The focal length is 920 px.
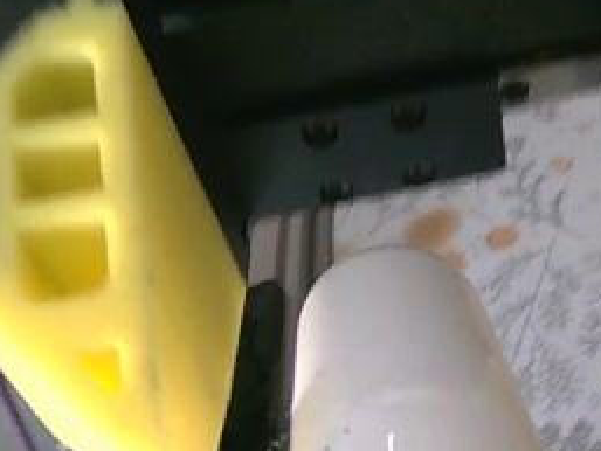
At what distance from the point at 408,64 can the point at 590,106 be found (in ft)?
1.564

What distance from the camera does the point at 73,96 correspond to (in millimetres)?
125

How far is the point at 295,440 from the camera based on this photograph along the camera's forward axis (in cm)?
7.3

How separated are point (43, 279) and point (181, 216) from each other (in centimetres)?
2.1

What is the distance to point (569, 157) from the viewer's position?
556 mm

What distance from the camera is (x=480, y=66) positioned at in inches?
5.89

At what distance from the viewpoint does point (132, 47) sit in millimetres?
123

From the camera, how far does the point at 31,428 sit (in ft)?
2.037

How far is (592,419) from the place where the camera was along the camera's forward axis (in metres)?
0.399

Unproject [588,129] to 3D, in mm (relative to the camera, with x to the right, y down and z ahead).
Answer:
(185, -62, 568)

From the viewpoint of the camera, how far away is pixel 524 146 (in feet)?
1.937

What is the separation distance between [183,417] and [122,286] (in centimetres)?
1.7

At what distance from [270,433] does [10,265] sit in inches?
15.67

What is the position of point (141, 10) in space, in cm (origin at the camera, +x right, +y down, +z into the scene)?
(-2.2, -3.0, 13.1)

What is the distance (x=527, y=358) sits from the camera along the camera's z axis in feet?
1.471

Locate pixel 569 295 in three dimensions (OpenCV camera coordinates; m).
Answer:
(0.141, 0.037, 0.466)
